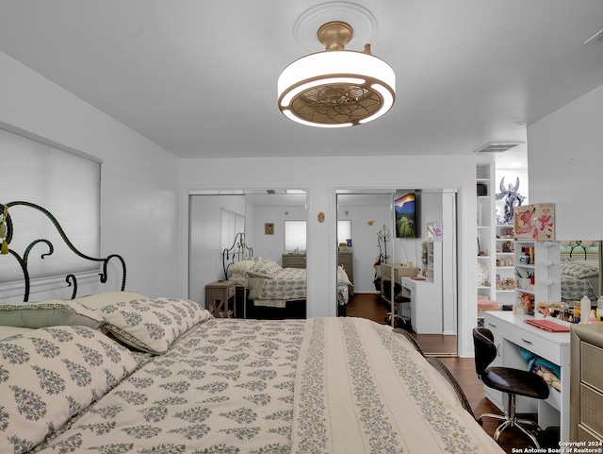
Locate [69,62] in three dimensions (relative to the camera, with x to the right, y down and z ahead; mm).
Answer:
(-1385, -978, 2053)

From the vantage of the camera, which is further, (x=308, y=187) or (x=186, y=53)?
(x=308, y=187)

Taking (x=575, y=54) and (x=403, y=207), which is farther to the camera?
(x=403, y=207)

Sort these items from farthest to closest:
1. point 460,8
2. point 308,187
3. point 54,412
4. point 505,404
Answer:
1. point 308,187
2. point 505,404
3. point 460,8
4. point 54,412

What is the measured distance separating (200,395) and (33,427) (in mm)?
579

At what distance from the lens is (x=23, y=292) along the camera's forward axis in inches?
82.2

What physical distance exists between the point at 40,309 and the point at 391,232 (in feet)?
12.2

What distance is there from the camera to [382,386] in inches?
61.1

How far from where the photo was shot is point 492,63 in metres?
2.04

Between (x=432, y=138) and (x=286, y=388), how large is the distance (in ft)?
9.72

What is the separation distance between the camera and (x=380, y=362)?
1849 millimetres

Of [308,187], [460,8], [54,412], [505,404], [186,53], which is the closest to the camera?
[54,412]

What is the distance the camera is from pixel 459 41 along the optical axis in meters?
1.81

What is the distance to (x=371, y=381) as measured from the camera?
160 centimetres

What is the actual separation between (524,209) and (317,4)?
8.83ft

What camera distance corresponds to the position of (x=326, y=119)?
186 centimetres

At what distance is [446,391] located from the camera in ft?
5.38

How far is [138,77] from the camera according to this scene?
2.24 metres

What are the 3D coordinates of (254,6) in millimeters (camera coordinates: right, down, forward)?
(-208, -984, 1536)

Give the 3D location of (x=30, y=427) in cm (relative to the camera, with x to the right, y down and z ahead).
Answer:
(-87, 64, 111)

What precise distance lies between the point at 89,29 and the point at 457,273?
4311mm

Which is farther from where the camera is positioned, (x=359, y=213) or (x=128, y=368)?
(x=359, y=213)

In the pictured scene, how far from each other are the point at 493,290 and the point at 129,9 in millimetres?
4900
